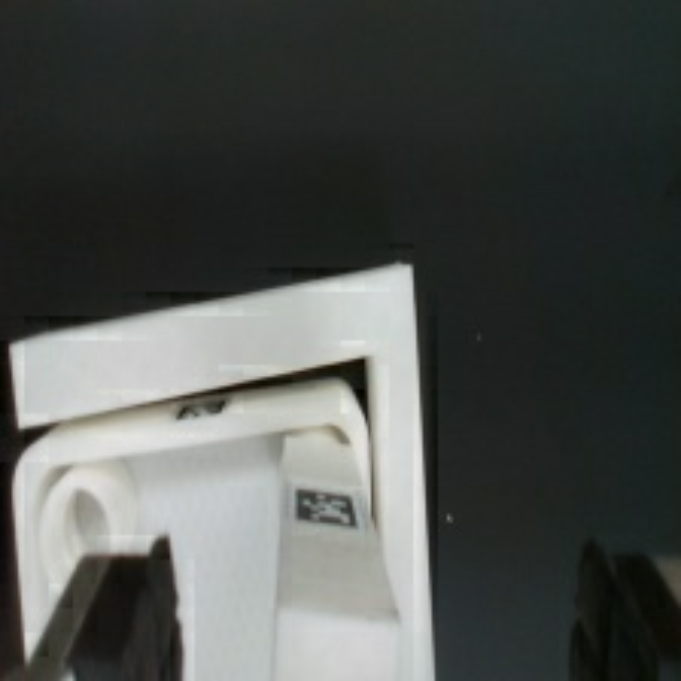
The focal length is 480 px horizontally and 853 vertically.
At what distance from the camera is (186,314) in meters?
0.21

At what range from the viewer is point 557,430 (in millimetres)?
252

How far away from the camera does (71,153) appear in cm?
22.2

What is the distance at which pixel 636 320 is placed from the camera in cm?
25.3

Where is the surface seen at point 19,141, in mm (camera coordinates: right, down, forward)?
(-148, -50, 219)

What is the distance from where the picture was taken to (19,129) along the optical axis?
219mm

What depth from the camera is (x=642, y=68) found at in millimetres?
246

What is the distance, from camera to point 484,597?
254 mm

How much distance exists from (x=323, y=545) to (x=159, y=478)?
0.12 metres

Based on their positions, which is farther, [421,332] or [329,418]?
[421,332]

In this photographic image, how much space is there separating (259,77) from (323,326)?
0.246 feet

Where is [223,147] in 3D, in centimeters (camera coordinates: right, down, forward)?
(-5.8, -5.0, 22.8)

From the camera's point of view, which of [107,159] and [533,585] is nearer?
[107,159]

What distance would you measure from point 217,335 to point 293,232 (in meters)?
0.05

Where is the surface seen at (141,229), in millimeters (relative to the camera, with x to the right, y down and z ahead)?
(-96, -28, 226)

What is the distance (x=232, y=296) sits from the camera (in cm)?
23.2

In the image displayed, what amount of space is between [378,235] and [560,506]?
0.415 feet

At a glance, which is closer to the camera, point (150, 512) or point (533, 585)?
point (150, 512)

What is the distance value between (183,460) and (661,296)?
0.818 feet

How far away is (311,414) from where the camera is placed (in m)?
0.21

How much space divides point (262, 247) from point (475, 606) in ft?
0.50
